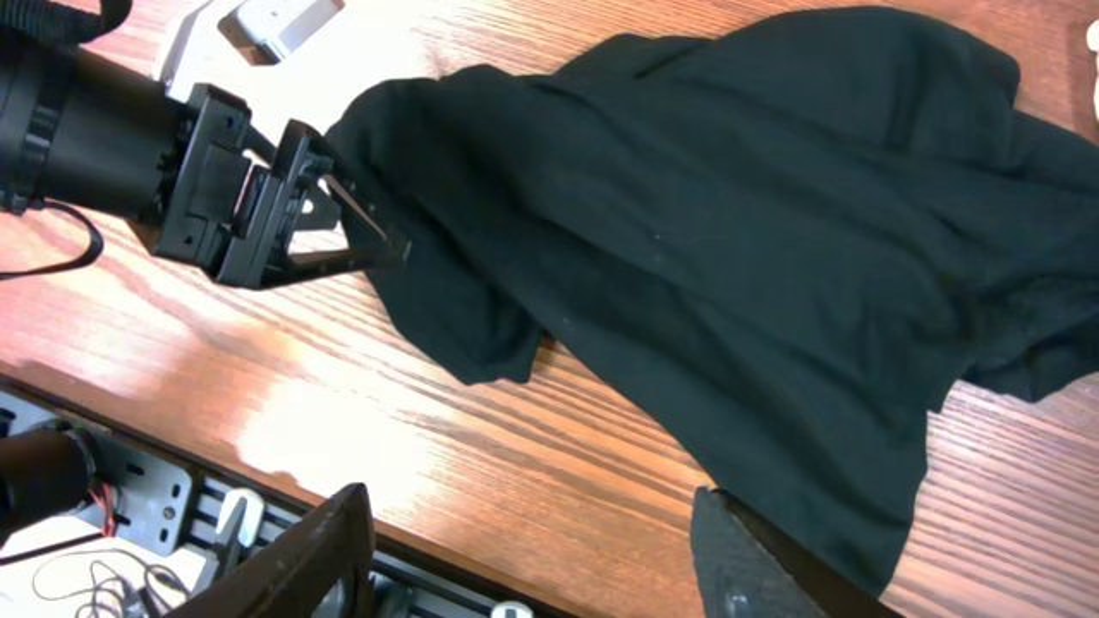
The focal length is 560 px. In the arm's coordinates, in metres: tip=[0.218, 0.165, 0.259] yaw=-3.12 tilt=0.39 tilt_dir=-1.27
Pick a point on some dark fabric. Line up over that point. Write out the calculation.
Dark fabric: at (773, 208)
Going straight down, the gripper lands at: (591, 348)
Gap right in the picture ≈ 0.099 m
Gap up in the picture ≈ 0.078 m
Picture right, in the arm's axes = (cos(yaw), sin(yaw)) = (cos(-3.12), sin(-3.12)) = (-1.000, -0.022)
Picture up, in the arm's axes = (-sin(yaw), cos(yaw)) = (0.022, -1.000)
Move = gap right × picture right + gap up × picture up = 0.099 × (-1.000, -0.022) + 0.078 × (0.022, -1.000) = (-0.097, -0.080) m
Goal = tip + move = (0.218, 0.165) + (-0.097, -0.080) = (0.121, 0.085) m
Length of the move = √((-0.097)² + (-0.080)²) = 0.126 m
Lined up before moving (within 0.02 m)? 0.126 ≥ 0.02, so no
